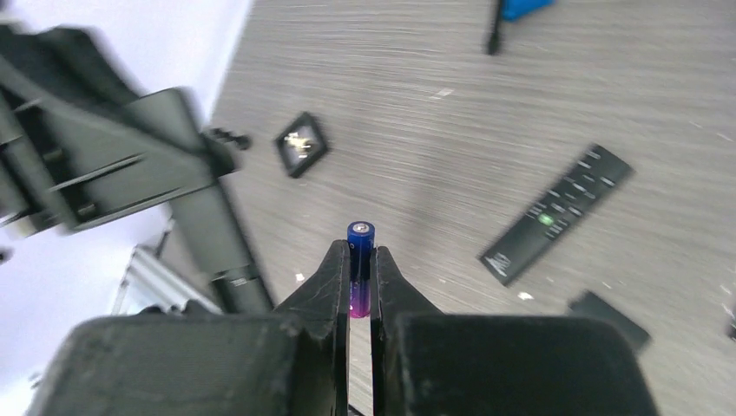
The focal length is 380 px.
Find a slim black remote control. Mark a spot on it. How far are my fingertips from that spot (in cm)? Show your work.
Where the fingertips would meet: pixel (362, 251), depth ≈ 14.9 cm
Slim black remote control: pixel (599, 171), depth ≈ 32.8 cm
Ahead = object depth - fingertip depth = 32.8 - 14.9 = 17.9 cm
Right of the fingertips ≈ 20.5 cm
Down from the fingertips ≈ -5.1 cm
Straight-line distance = √(ahead² + right² + down²) = √(17.9² + 20.5² + (-5.1)²) = 27.7 cm
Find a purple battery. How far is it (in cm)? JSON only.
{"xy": [361, 230], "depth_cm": 13.7}
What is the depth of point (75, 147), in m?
0.18
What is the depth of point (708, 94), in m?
0.31
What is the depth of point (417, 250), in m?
0.42
